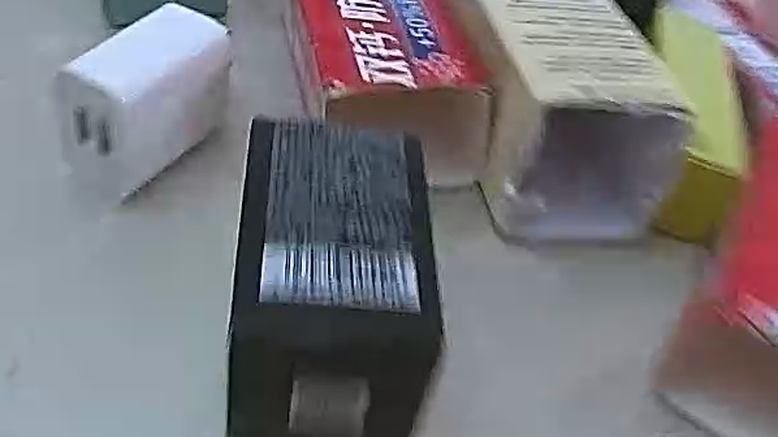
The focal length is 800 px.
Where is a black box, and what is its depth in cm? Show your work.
Location: (337, 277)
Opposite edges: (233, 279), (438, 291)
Size in pixels = sqrt((438 - 233)**2 + (291 - 279)**2) = 205 px
Real size ~ 3.8 cm
Distance = focal length * real size / size in pixels = 800 * 3.8 / 205 = 14.8 cm
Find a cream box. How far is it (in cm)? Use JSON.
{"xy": [571, 63], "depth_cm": 20.1}
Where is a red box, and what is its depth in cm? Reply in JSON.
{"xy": [383, 24], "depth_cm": 22.4}
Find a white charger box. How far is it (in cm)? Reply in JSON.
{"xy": [142, 102], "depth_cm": 19.5}
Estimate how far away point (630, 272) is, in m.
0.217
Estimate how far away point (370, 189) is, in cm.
16.6
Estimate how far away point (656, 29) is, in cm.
26.2
